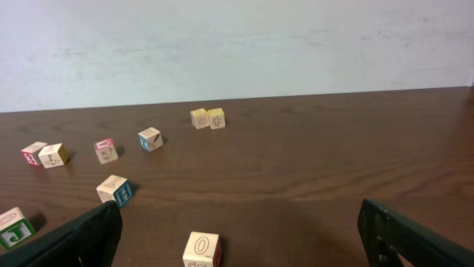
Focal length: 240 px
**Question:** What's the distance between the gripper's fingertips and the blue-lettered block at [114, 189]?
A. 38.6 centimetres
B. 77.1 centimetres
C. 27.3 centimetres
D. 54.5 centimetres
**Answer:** C.

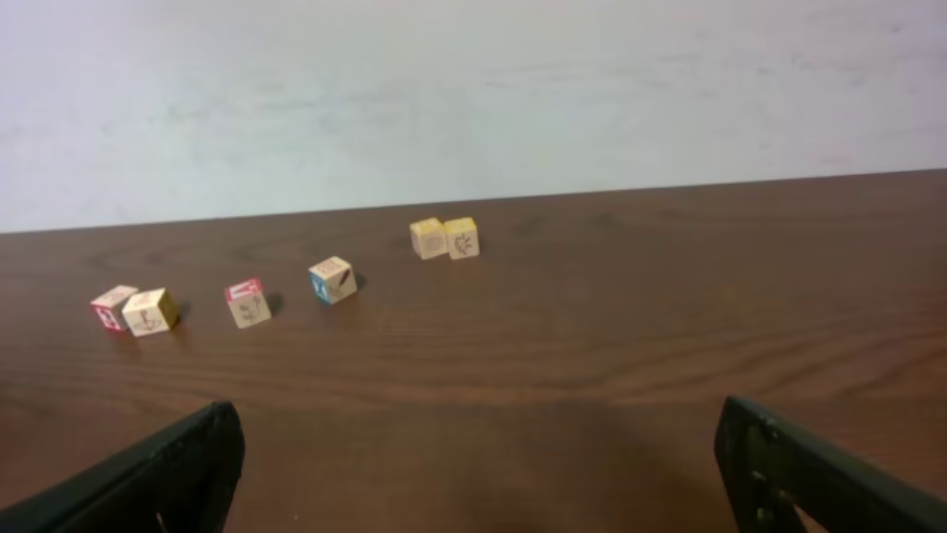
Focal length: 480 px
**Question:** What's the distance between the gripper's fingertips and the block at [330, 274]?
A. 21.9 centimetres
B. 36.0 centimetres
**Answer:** B.

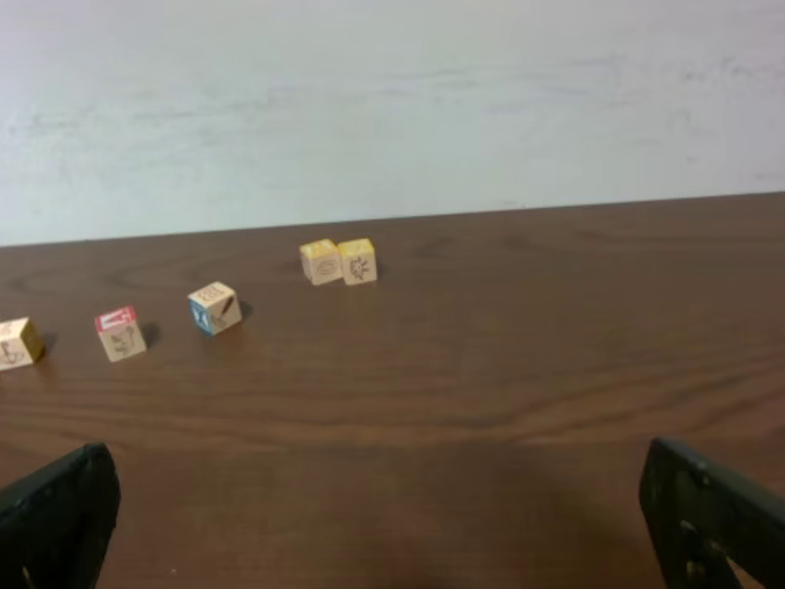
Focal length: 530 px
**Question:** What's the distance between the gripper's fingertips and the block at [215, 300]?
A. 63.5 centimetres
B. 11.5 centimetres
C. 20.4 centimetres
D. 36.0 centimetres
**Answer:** D.

